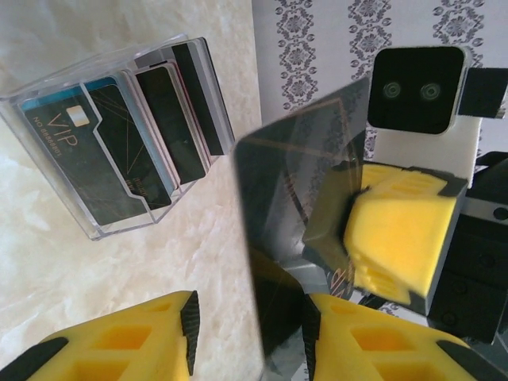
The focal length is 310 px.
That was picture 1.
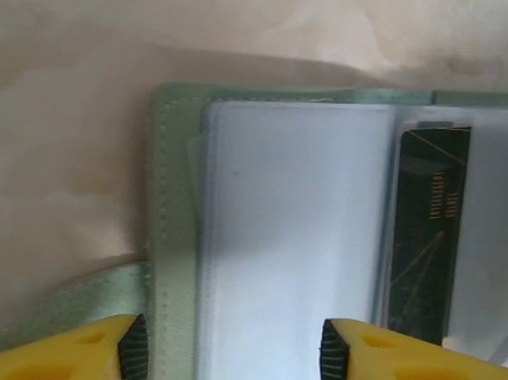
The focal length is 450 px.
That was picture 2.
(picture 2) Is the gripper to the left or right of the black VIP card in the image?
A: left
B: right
A
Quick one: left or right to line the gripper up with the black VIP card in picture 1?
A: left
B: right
A
